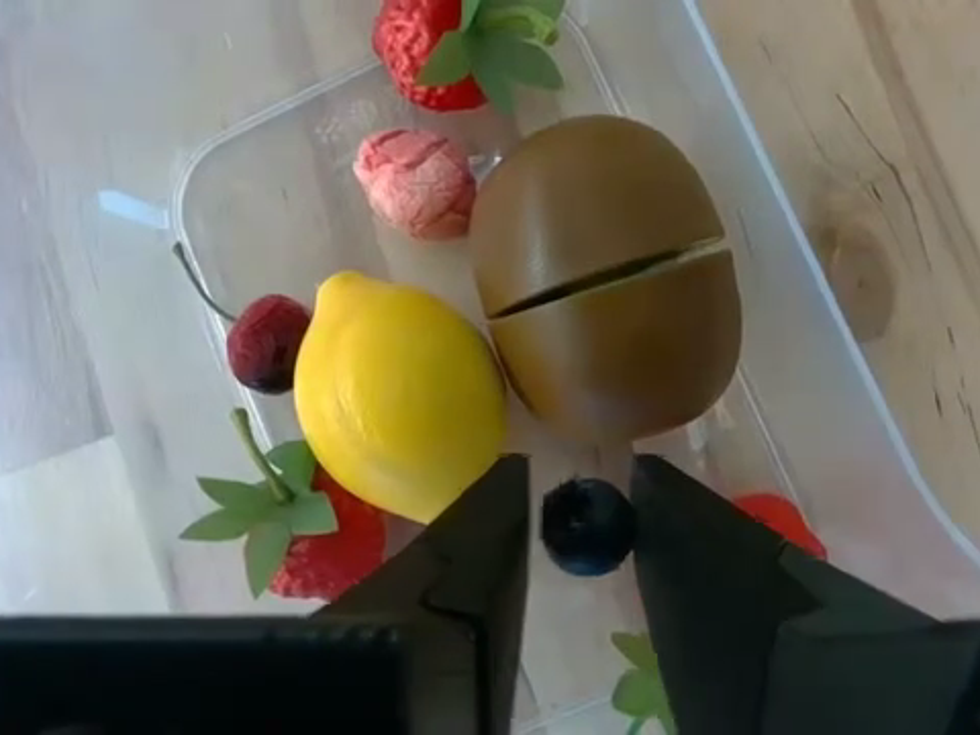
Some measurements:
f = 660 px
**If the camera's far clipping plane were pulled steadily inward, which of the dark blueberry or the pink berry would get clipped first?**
The pink berry

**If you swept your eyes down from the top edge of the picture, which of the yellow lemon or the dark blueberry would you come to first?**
The yellow lemon

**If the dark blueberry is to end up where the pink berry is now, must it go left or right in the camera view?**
Left

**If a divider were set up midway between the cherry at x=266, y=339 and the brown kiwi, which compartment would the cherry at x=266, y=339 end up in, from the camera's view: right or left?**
Left

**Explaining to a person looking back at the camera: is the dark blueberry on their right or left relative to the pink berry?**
Left

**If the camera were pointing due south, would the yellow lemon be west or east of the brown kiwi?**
East

